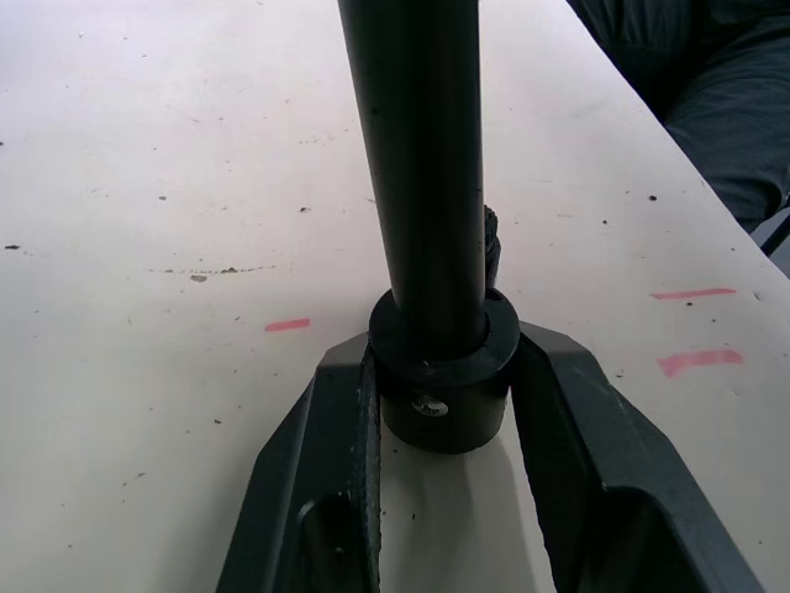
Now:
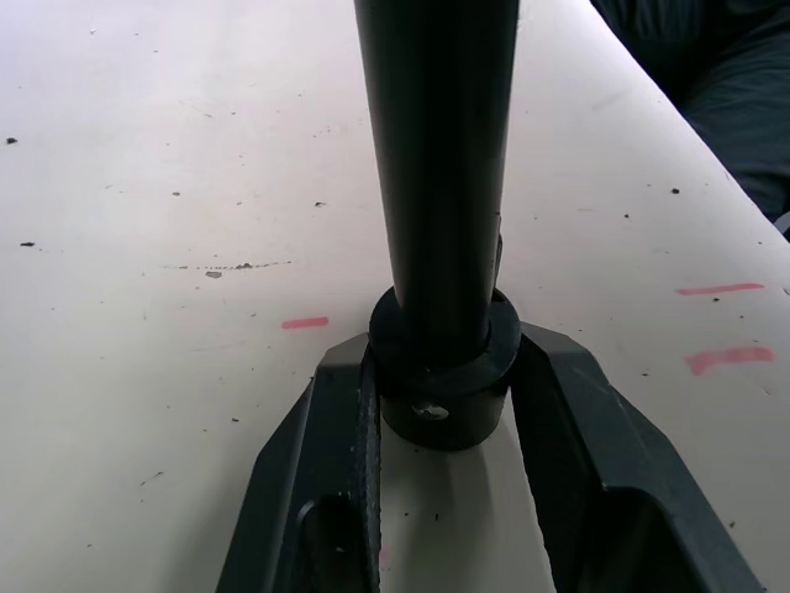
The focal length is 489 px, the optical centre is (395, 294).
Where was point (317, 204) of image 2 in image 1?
[302, 210]
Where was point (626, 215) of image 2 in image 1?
[605, 221]
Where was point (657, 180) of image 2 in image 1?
[635, 187]
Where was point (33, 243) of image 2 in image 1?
[18, 246]
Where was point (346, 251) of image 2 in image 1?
[329, 255]
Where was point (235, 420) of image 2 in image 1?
[217, 422]
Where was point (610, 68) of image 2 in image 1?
[592, 77]
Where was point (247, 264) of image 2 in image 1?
[232, 269]
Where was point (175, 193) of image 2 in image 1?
[162, 197]
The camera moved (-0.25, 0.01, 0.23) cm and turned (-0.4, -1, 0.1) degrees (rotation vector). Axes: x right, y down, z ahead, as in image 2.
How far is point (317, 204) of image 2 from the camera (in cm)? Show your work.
Same point in image 1: (302, 210)
Lens distortion: small
Without the rotation = (302, 210) rotated by (0.4, 1, -0.1) degrees = (311, 207)
Shift in x = 311 - 317 = -6 px, too small to triangulate
Depth: about 15.1 cm
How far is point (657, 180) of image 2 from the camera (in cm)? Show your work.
Same point in image 1: (635, 187)
Lens distortion: small
Without the rotation = (635, 187) rotated by (0.4, 1, -0.1) degrees = (646, 182)
Shift in x = 646 - 657 = -11 px
Pixels from centre = 646 - 395 = 251 px
Depth = (focal length * move right - pixels from centre * move ahead) / shift = (489 * (-0.25) - 251 * 0.23) / (-11) = (-122.25 - 57.73) / (-11) = -179.98 / (-11) = 16.4 cm
